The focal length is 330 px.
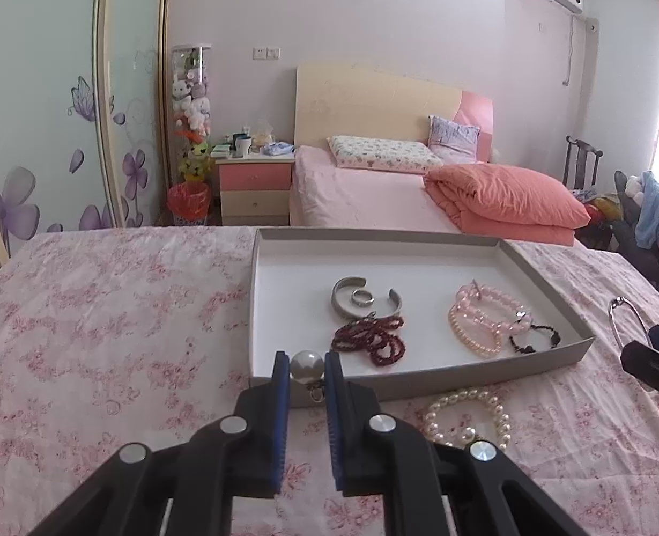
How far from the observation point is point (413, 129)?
2119 millimetres

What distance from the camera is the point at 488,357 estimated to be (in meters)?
0.264

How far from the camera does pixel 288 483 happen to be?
0.163 m

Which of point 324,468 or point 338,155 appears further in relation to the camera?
point 338,155

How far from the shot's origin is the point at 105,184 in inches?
47.91

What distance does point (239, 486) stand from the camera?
0.058 metres

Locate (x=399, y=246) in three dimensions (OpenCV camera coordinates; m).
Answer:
(0.085, -0.027, 0.395)

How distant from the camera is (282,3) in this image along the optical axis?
1605 millimetres

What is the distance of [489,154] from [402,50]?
1035mm

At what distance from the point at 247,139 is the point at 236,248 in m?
1.709

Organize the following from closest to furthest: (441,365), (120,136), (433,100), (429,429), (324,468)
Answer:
(324,468) < (429,429) < (441,365) < (120,136) < (433,100)

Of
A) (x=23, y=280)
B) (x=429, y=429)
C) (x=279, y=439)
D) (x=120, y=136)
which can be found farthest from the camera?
(x=120, y=136)

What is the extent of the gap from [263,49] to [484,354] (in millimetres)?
2186

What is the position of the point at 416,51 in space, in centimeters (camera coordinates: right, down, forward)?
(63.0, -151.3, 188.8)

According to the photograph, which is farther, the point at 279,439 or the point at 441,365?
the point at 441,365

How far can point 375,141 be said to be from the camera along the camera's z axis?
1987mm

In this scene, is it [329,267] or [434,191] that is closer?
[329,267]

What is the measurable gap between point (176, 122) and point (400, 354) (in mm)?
2036

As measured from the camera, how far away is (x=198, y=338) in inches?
10.04

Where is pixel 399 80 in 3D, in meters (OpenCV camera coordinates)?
(0.489, -1.269, 1.948)

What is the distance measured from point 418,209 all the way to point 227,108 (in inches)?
56.12

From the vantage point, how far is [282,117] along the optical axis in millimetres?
2030

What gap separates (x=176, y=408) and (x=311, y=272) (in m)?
0.198
